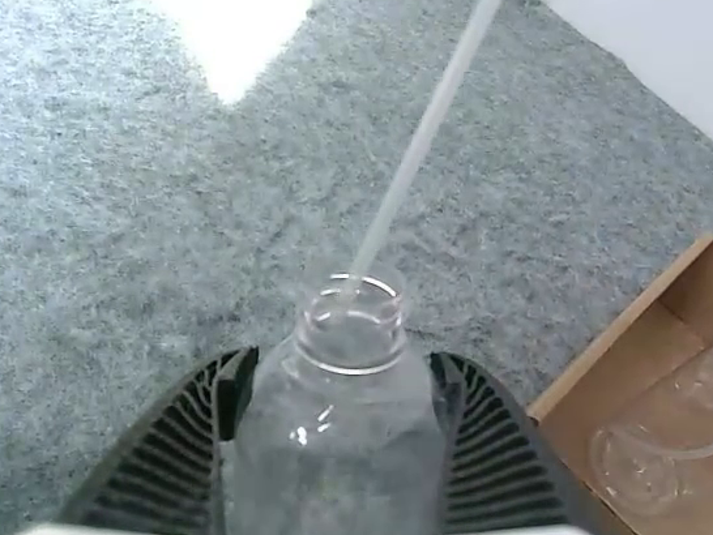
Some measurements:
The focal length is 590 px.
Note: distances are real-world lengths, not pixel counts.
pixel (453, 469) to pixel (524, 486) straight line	11 mm
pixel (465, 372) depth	118 mm
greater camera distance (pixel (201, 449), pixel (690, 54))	Pixel (690, 54)
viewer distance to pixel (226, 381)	111 mm
